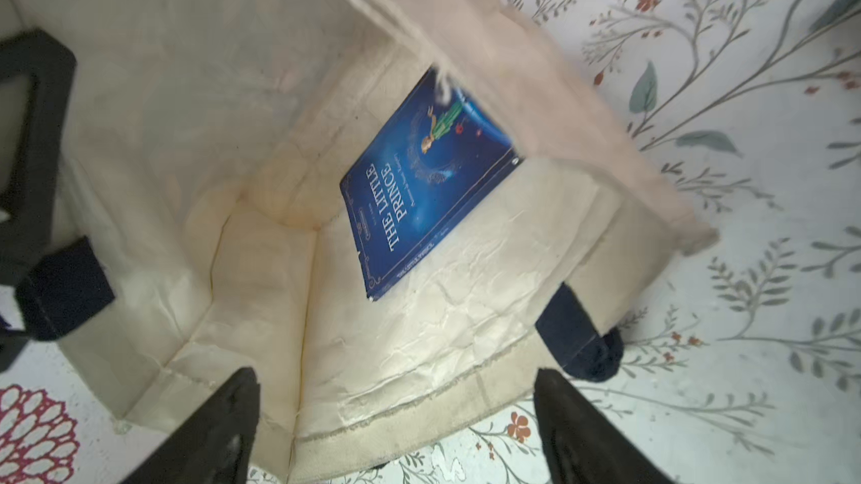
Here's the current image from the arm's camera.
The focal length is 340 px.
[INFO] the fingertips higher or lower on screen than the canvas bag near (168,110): Lower.
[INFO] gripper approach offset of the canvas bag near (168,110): 6 inches.
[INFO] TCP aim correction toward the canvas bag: Left: 6 inches, up: 2 inches.
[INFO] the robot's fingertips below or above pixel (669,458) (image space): Above.
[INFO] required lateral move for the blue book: Right.
